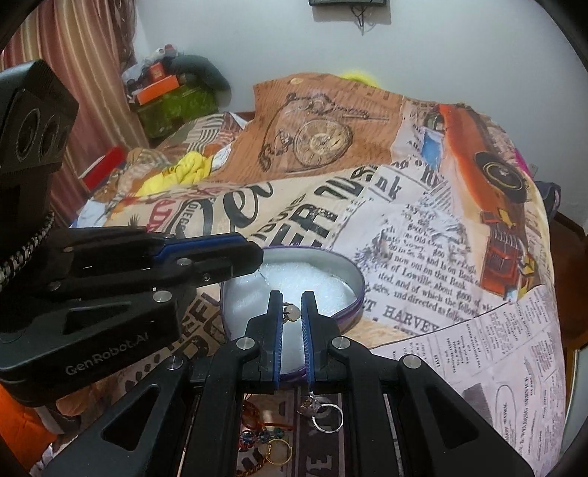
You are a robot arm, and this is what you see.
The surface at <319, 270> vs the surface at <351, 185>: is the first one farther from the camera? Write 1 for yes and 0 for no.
0
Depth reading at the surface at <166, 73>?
39.4 in
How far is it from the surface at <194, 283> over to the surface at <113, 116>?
74.6 in
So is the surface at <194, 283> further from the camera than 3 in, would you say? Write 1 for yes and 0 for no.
1
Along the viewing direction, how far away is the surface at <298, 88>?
19.0 in
